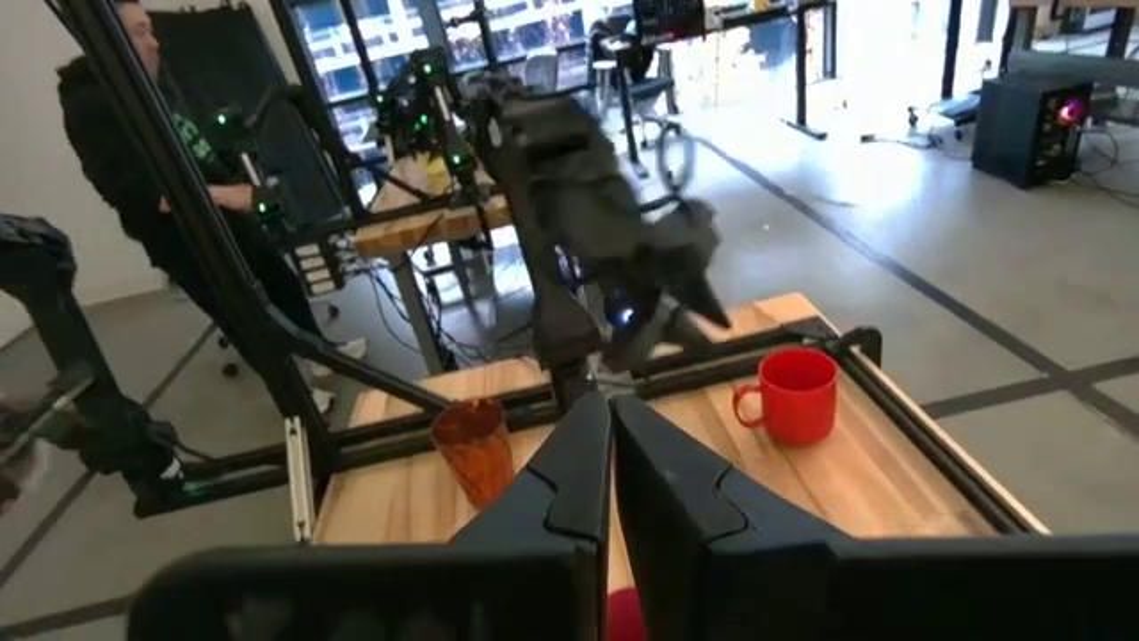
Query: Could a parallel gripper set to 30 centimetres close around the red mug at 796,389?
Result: Yep
